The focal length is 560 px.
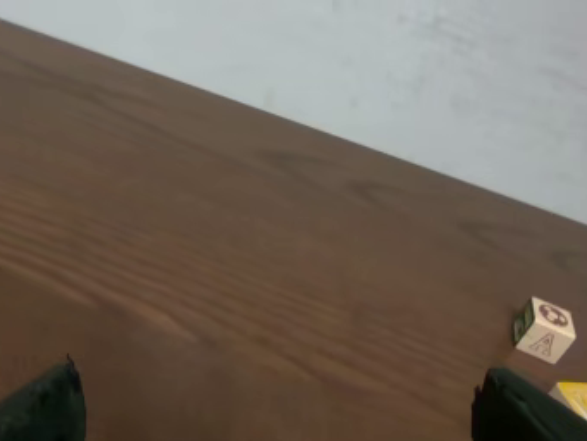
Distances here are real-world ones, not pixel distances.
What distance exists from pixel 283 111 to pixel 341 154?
82mm

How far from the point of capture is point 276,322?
353 millimetres

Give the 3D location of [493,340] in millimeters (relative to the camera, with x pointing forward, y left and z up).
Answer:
(409, -144, -86)

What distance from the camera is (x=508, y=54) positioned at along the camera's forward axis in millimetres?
541

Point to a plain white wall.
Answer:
(450, 42)

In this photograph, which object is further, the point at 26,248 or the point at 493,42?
the point at 493,42

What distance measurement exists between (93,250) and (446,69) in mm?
385

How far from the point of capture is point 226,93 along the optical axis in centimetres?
59.7

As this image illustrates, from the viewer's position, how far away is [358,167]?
1.843ft

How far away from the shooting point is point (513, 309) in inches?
17.72

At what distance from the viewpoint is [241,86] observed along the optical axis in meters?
0.59

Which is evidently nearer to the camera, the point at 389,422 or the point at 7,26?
the point at 389,422

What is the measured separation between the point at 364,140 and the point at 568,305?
0.841 feet

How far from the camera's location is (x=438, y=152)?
60.2 centimetres

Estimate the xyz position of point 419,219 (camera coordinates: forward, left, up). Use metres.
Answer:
(0.519, -0.116, 0.001)

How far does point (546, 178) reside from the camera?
60.3cm

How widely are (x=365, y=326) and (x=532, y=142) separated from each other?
12.82 inches

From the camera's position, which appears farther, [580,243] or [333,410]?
[580,243]
